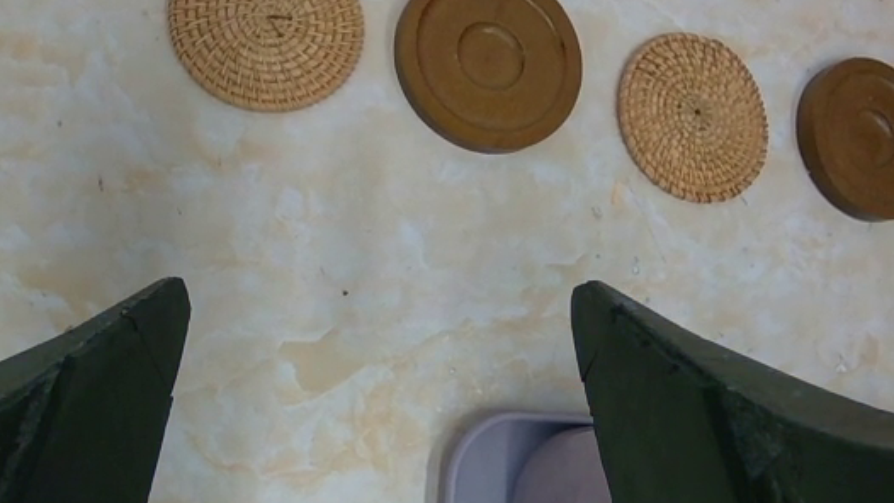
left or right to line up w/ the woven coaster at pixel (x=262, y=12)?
Left!
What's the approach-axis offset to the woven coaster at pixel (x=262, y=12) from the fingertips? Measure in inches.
8 in forward.
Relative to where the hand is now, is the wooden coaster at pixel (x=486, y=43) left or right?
Going by the photo, right.
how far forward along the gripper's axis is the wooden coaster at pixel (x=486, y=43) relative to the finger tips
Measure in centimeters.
23 cm ahead.
